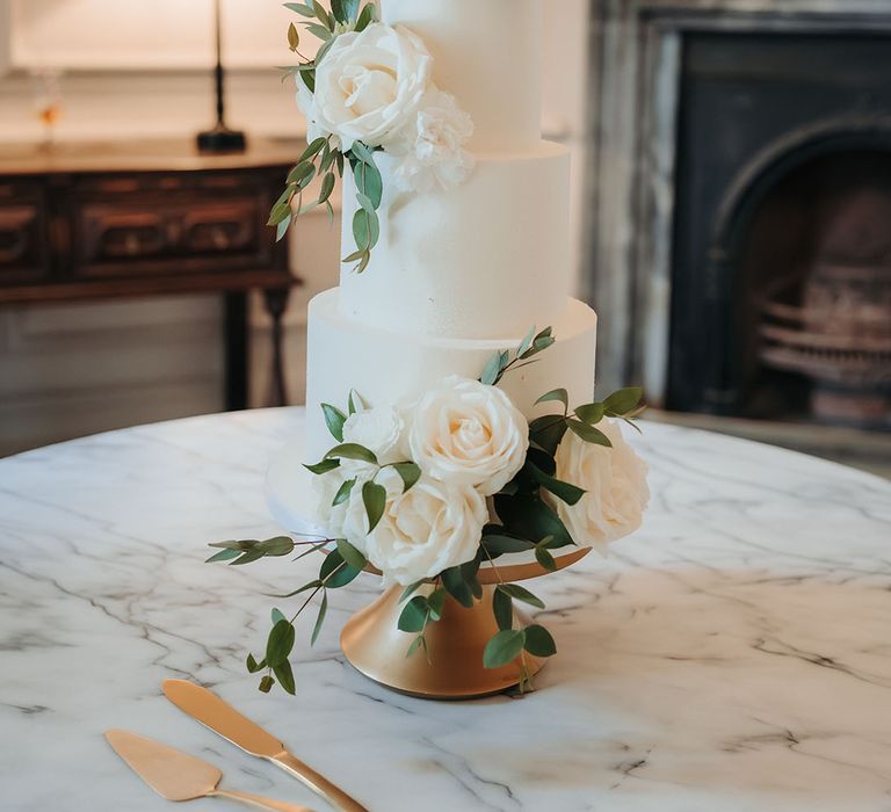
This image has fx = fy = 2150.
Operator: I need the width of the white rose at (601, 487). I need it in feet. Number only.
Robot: 0.3
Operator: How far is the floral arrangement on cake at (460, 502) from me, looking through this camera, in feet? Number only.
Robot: 5.7
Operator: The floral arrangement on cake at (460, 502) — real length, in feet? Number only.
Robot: 1.2
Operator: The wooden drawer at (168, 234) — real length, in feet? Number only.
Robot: 1.1
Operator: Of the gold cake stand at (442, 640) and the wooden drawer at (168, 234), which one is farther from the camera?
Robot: wooden drawer
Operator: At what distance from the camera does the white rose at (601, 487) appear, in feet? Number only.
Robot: 5.9
